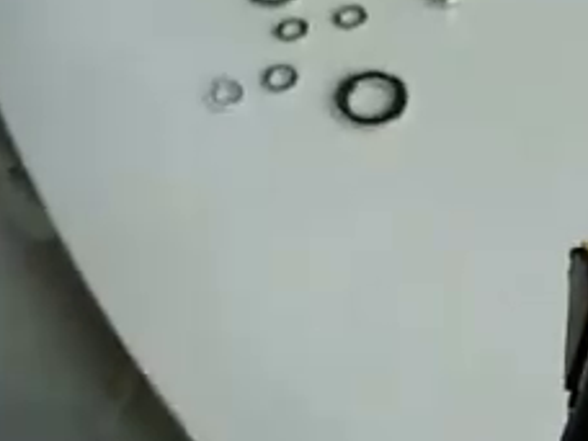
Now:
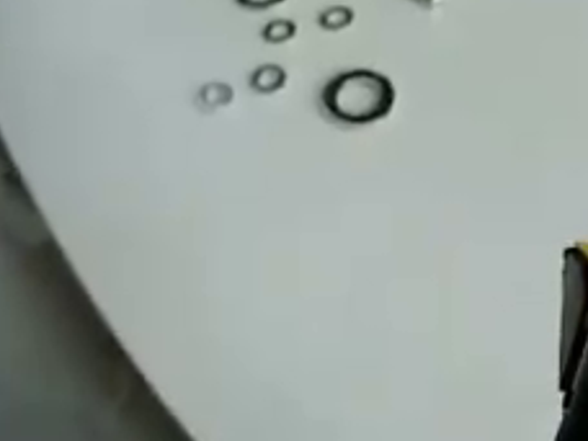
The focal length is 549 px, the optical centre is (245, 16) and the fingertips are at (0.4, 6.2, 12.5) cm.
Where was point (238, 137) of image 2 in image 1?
[248, 137]
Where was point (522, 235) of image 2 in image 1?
[530, 240]
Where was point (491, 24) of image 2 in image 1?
[505, 25]
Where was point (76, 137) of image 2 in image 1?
[82, 132]
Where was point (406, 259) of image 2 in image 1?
[415, 265]
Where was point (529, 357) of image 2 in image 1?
[535, 359]
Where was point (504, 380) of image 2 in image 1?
[510, 392]
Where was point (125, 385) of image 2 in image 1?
[128, 387]
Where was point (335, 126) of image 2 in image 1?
[346, 127]
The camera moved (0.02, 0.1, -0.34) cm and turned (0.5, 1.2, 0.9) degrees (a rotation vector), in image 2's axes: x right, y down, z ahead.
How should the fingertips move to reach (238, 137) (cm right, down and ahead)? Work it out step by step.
Match in image 1: (248, 137)
Lens distortion: small
With the camera's turn undone = (248, 137) rotated by (-0.5, -1.2, -0.9) degrees = (238, 142)
Shift in y = 142 - 137 = 5 px, too small to triangulate
Estimated depth ≈ 25.8 cm
Right of the camera = (x - centre x) * depth / focal length = (238 - 245) * 25.8 / 549 = -0.3 cm
Down from the camera = (y - centre y) * depth / focal length = (137 - 16) * 25.8 / 549 = 5.7 cm
From the fingertips = (right, down, depth) - fingertips = (-0.3, 5.7, 25.8) - (0.4, 6.2, 12.5) = (-0.7, -0.5, 13.3) cm
Between the fingers? no
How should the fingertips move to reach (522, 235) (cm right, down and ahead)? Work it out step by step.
Match in image 1: (530, 240)
Lens distortion: too large to triangulate
Estimated depth ≈ 18.2 cm
Right of the camera ≈ 10.8 cm
Down from the camera ≈ 8.6 cm
From the fingertips = (right, down, depth) - fingertips = (10.8, 8.6, 18.2) - (0.4, 6.2, 12.5) = (10.4, 2.4, 5.7) cm
Between the fingers? no
